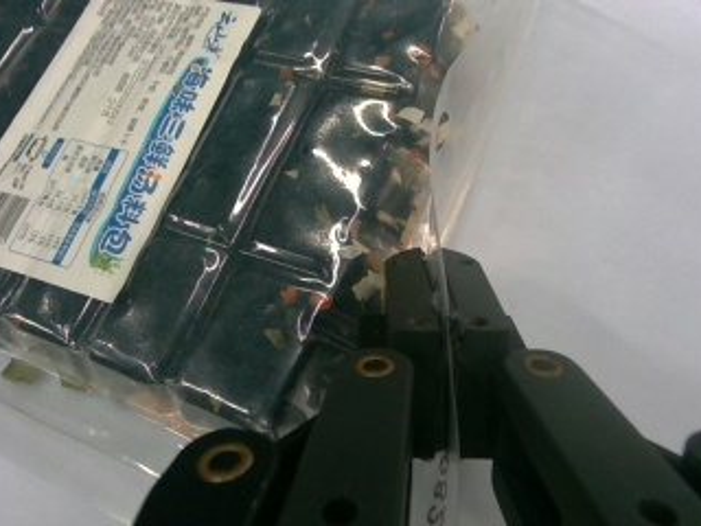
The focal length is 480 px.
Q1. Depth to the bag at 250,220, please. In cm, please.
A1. 11.6 cm

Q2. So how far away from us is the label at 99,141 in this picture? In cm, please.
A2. 13.7 cm

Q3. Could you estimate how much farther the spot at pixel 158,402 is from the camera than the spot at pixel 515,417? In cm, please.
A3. 4.9 cm

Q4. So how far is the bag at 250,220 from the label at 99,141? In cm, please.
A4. 5.6 cm

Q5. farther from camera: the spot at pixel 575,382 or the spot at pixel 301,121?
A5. The spot at pixel 301,121

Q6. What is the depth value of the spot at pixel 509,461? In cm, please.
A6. 6.8 cm

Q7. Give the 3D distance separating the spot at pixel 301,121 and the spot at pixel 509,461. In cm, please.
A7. 9.3 cm

